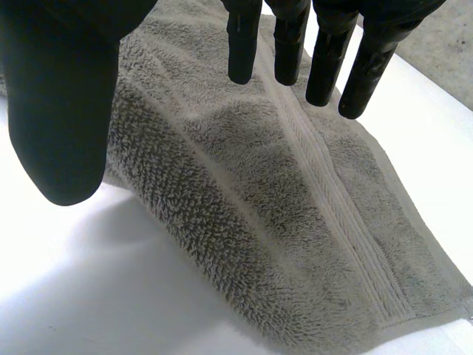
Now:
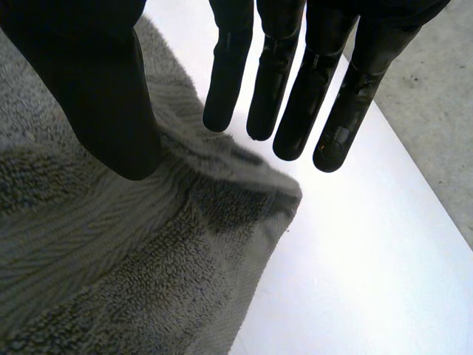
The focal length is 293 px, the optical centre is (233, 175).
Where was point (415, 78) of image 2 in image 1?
[462, 42]
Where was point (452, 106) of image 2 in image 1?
out of view
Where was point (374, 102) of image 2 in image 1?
[424, 76]
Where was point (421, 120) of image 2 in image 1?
out of view
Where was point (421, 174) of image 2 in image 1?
out of view
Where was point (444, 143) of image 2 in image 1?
out of view
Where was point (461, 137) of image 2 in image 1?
out of view
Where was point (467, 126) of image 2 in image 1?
out of view
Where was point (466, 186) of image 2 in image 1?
out of view
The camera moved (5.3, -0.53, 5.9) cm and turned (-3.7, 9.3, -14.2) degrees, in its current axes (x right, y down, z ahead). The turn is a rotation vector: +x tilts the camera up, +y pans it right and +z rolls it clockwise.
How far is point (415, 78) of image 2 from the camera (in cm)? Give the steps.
Match in image 1: (462, 42)
Lens distortion: small
Without the rotation = (462, 42) rotated by (3.7, -9.3, 14.2) degrees = (422, 85)
Disparity in x = 422 - 415 = 7 px, too small to triangulate
Depth by eye ≈ 53.4 cm
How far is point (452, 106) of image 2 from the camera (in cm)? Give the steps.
Match in image 1: out of view, so can't triangulate
Depth by eye ≈ 50.9 cm
